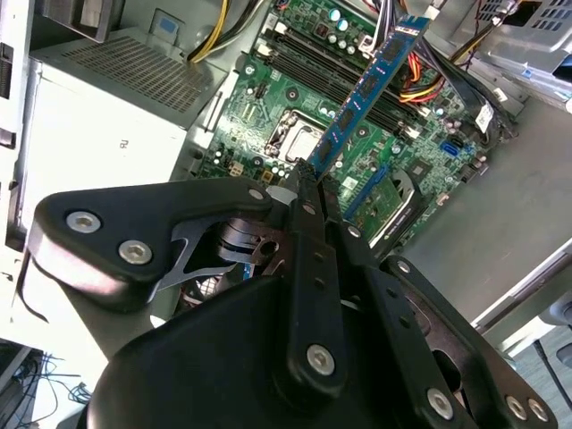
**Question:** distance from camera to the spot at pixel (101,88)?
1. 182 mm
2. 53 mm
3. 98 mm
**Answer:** 1

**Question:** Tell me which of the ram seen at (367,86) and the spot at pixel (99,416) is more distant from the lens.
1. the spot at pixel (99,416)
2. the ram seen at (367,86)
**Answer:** 2

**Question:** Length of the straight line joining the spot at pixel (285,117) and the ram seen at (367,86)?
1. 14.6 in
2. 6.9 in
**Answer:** 2

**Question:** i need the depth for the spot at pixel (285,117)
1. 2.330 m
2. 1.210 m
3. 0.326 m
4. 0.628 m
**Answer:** 3

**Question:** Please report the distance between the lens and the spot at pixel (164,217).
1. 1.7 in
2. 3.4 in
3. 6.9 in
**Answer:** 2

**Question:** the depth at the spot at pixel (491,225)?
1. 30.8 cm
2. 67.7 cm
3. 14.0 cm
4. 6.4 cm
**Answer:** 1

